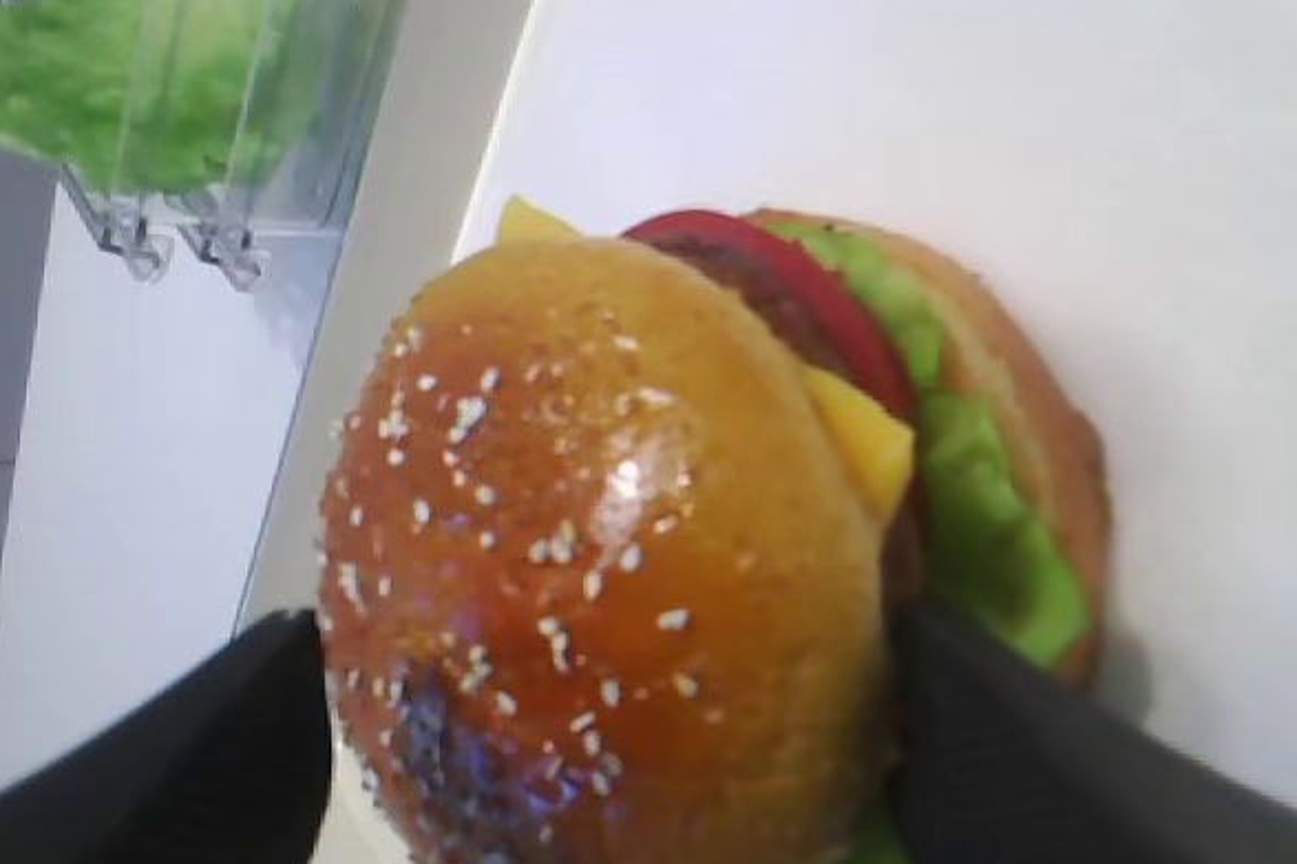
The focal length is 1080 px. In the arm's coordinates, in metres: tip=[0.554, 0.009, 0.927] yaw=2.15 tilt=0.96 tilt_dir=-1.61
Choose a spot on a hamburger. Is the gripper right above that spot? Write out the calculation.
Hamburger: pixel (546, 569)
Where the gripper would land: (601, 723)
Offset right in the picture ≈ 0.016 m (measured parallel to the ground, though from here the point appears left of the landing spot)
Offset up in the picture ≈ 0.016 m
Picture right, in the arm's axes = (cos(yaw), sin(yaw)) = (cos(2.15), sin(2.15)) = (-0.547, 0.837)
Picture up, in the arm's axes = (-sin(yaw), cos(yaw)) = (-0.837, -0.547)
Move = offset right · picture right + offset up · picture up = 0.016 · (-0.547, 0.837) + 0.016 · (-0.837, -0.547) = (-0.022, 0.005) m
Target = tip + move = (0.554, 0.009) + (-0.022, 0.005) = (0.532, 0.014) m
Length of the move = √((-0.022)² + 0.005²) = 0.023 m
Lined up (within 0.02 m)? 0.023 ≥ 0.02, so no
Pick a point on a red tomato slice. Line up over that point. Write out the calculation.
Red tomato slice: pixel (796, 270)
Where the gripper would land: (601, 723)
Offset right in the picture ≈ 0.010 m
Offset up in the picture ≈ 0.055 m
Picture right, in the arm's axes = (cos(yaw), sin(yaw)) = (cos(2.15), sin(2.15)) = (-0.547, 0.837)
Picture up, in the arm's axes = (-sin(yaw), cos(yaw)) = (-0.837, -0.547)
Move = offset right · picture right + offset up · picture up = 0.010 · (-0.547, 0.837) + 0.055 · (-0.837, -0.547) = (-0.052, -0.022) m
Target = tip + move = (0.554, 0.009) + (-0.052, -0.022) = (0.502, -0.013) m
Length of the move = √((-0.052)² + (-0.022)²) = 0.056 m
Lined up before the move (within 0.02 m)? 0.056 ≥ 0.02, so no
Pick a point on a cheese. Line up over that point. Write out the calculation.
Cheese: pixel (867, 436)
Where the gripper would land: (601, 723)
Offset right in the picture ≈ 0.030 m
Offset up in the picture ≈ 0.029 m
Picture right, in the arm's axes = (cos(yaw), sin(yaw)) = (cos(2.15), sin(2.15)) = (-0.547, 0.837)
Picture up, in the arm's axes = (-sin(yaw), cos(yaw)) = (-0.837, -0.547)
Move = offset right · picture right + offset up · picture up = 0.030 · (-0.547, 0.837) + 0.029 · (-0.837, -0.547) = (-0.041, 0.009) m
Target = tip + move = (0.554, 0.009) + (-0.041, 0.009) = (0.513, 0.018) m
Length of the move = √((-0.041)² + 0.009²) = 0.042 m
Lined up before the move (within 0.02 m)? 0.042 ≥ 0.02, so no
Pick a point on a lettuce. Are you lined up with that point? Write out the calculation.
Lettuce: pixel (988, 546)
Where the gripper would land: (601, 723)
Offset right in the picture ≈ 0.025 m
Offset up in the picture ≈ 0.020 m
Picture right, in the arm's axes = (cos(yaw), sin(yaw)) = (cos(2.15), sin(2.15)) = (-0.547, 0.837)
Picture up, in the arm's axes = (-sin(yaw), cos(yaw)) = (-0.837, -0.547)
Move = offset right · picture right + offset up · picture up = 0.025 · (-0.547, 0.837) + 0.020 · (-0.837, -0.547) = (-0.030, 0.010) m
Target = tip + move = (0.554, 0.009) + (-0.030, 0.010) = (0.524, 0.019) m
Length of the move = √((-0.030)² + 0.010²) = 0.032 m
Lined up (within 0.02 m)? 0.032 ≥ 0.02, so no
